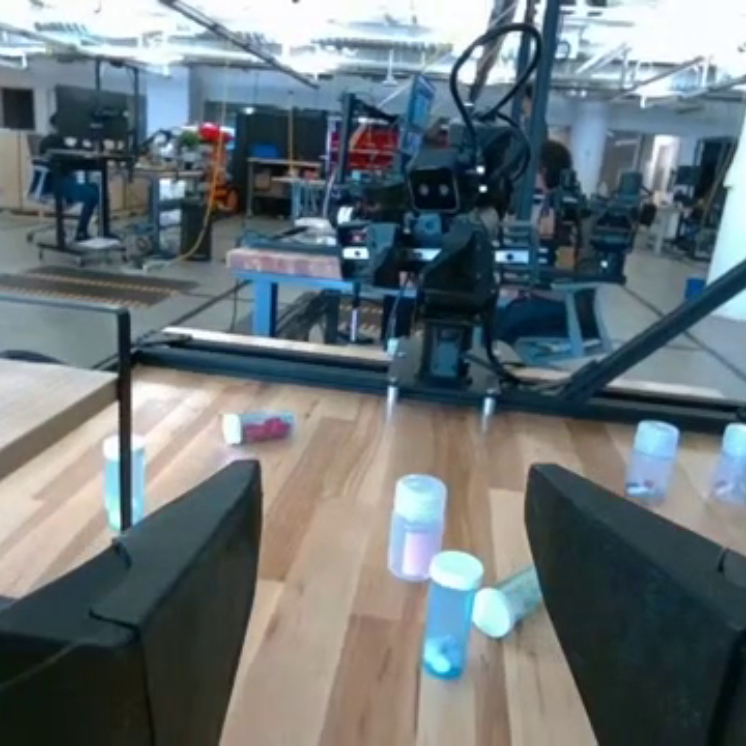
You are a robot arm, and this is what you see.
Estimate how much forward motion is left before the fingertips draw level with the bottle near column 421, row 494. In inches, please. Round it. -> 11 inches
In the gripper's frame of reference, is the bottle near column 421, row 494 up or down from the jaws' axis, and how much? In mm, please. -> 155 millimetres down
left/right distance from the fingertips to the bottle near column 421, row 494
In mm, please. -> 36 millimetres to the right
